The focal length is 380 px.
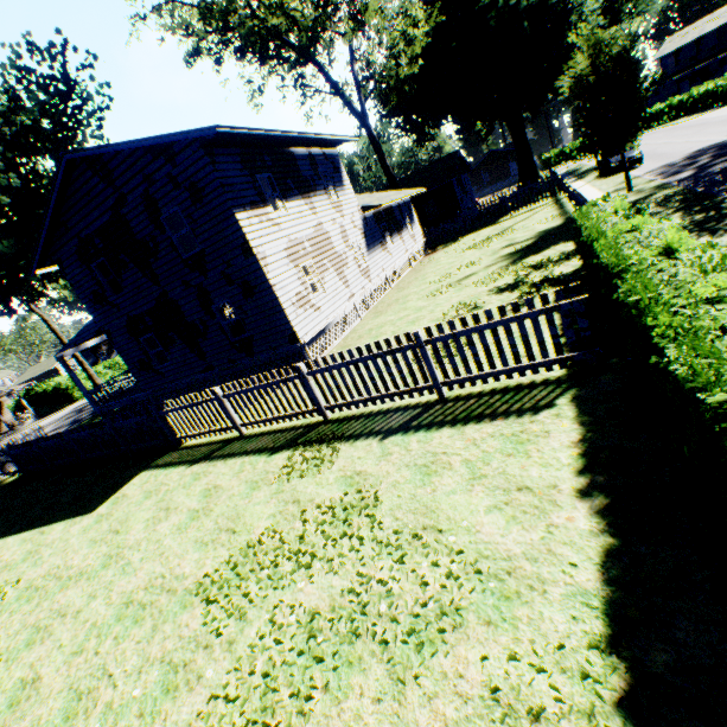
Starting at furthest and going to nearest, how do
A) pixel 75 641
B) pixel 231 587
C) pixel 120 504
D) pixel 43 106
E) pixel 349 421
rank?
pixel 43 106 > pixel 120 504 > pixel 349 421 > pixel 75 641 > pixel 231 587

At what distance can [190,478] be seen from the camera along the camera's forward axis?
1002 cm

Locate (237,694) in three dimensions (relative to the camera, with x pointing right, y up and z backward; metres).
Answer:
(-1.36, -3.57, -4.10)

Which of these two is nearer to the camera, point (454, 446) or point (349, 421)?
point (454, 446)

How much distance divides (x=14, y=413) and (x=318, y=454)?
77593 mm

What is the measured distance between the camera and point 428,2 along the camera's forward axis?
38.6m

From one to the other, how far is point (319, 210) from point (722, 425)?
17.0m

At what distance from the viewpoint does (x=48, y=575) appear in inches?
334

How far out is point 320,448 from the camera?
841 centimetres

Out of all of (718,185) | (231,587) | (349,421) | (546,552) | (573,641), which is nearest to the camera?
(573,641)

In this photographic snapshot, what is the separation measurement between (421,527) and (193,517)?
17.6 ft

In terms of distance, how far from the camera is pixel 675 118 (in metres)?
45.1

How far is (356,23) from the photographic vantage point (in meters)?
31.6

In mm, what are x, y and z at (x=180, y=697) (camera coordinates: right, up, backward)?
(-2123, -3888, -4427)

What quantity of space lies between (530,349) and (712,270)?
2.95 meters

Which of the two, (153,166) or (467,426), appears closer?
(467,426)

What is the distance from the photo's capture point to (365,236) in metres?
21.0

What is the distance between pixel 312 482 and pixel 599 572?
4.94 meters

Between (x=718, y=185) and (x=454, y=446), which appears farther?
(x=718, y=185)

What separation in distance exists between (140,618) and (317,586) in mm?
3171

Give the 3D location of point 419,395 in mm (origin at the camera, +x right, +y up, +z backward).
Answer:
(1252, -715, -8497)

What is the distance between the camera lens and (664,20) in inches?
3069

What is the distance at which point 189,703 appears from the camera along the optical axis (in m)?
4.32
